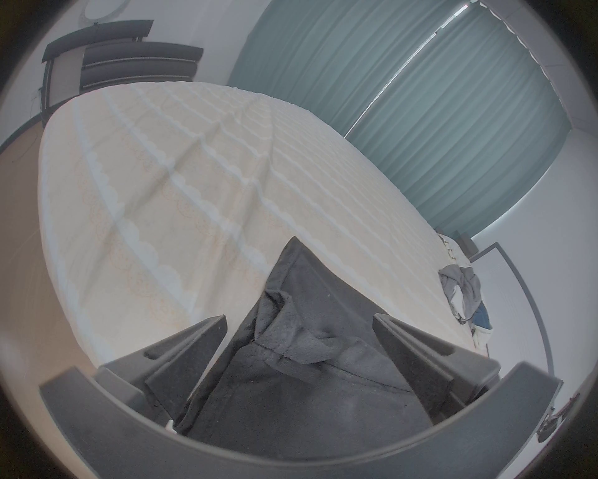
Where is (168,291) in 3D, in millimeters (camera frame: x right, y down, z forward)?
(-98, 39, 99)

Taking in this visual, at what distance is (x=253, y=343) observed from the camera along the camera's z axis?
0.106 meters

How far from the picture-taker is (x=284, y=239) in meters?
0.192

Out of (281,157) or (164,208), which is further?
(281,157)

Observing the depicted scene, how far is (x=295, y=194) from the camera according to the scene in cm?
26.0

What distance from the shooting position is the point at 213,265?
0.130m

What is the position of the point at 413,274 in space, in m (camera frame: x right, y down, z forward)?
(0.292, 0.087, 0.349)

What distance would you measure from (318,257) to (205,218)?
140 millimetres

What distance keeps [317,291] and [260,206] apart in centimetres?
12.3

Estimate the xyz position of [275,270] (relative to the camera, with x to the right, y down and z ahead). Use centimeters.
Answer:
(-2.2, 3.1, 15.9)

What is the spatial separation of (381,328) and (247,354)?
0.301ft

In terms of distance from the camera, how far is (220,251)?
0.459 ft

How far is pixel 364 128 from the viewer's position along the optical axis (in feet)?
4.027

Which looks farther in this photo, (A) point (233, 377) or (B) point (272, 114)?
(B) point (272, 114)

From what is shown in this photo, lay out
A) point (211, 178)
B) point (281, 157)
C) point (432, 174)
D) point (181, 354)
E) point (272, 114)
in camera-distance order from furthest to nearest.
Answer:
point (432, 174) > point (272, 114) > point (281, 157) > point (211, 178) > point (181, 354)

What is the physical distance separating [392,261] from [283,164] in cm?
30.2

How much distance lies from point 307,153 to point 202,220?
1.149ft

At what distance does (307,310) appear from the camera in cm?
14.8

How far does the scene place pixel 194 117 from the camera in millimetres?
237

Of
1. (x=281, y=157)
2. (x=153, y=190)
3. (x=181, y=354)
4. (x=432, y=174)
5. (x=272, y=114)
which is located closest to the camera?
(x=181, y=354)

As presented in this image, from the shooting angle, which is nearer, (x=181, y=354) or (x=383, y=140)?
(x=181, y=354)

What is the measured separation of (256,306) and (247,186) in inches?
5.99

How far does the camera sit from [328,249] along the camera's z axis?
0.742ft
